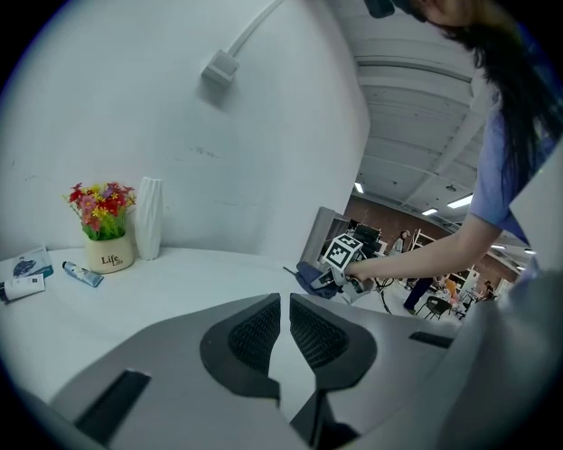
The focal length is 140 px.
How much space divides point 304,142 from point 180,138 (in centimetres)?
61.4

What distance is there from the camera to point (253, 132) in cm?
45.5

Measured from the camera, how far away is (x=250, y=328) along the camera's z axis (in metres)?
0.071

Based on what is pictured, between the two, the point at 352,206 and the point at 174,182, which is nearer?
the point at 174,182

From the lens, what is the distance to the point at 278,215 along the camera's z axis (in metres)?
0.758

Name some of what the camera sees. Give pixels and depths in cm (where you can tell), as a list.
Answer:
- tube (84,276)
- little flower pot (111,257)
- table (192,286): 27.6 cm
- packet (24,265)

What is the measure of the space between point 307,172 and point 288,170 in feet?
0.625

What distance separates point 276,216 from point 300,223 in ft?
0.964

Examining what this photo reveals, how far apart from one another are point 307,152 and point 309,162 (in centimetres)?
6.7

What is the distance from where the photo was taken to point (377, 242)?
114.07 inches

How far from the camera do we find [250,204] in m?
0.581

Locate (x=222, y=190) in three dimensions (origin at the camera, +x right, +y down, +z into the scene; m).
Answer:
(-0.210, -0.125, 0.461)

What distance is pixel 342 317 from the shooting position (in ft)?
0.217

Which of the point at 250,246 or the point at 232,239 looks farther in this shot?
the point at 250,246

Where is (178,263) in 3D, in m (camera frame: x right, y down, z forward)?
(-0.290, 0.107, 0.325)

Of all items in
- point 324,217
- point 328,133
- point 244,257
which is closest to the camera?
point 244,257

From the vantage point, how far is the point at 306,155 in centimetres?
74.8

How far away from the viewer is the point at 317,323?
7.0cm
